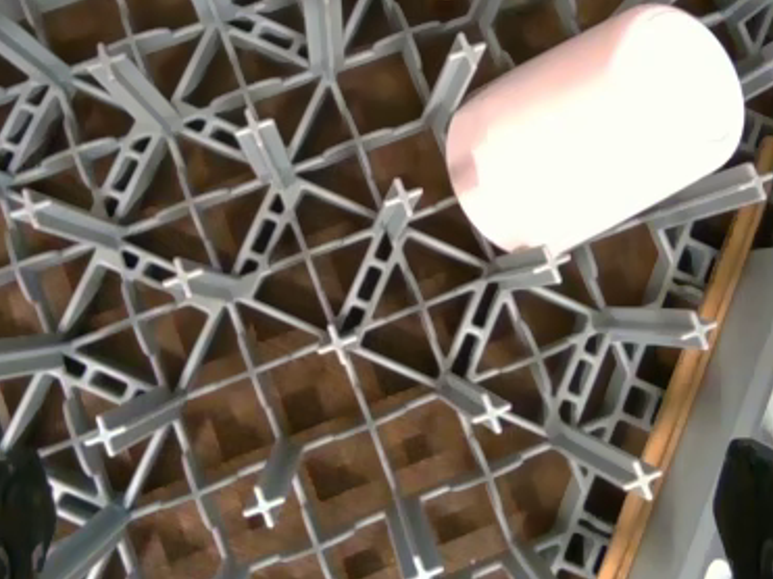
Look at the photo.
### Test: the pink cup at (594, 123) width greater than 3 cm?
yes

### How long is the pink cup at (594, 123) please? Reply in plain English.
The estimated length of the pink cup at (594, 123) is 10.3 cm.

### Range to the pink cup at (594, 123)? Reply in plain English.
From the look of it, the pink cup at (594, 123) is 20.9 cm from the camera.

